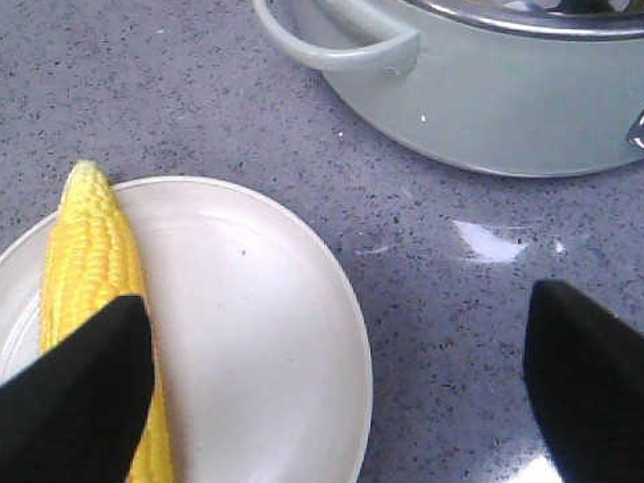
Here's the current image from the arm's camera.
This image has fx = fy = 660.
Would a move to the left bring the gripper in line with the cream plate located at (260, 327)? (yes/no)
Yes
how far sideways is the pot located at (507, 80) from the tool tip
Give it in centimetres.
6.8 cm to the right
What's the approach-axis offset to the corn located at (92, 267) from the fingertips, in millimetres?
155 mm
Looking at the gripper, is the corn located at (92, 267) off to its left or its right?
Left
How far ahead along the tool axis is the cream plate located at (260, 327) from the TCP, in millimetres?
167 mm
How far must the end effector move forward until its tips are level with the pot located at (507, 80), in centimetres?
14.3 cm
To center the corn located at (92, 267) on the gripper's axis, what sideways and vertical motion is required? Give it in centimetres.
10.5 cm to the left and 7.6 cm down
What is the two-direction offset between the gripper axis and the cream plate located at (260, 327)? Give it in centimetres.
3.4 cm to the left and 11.7 cm down
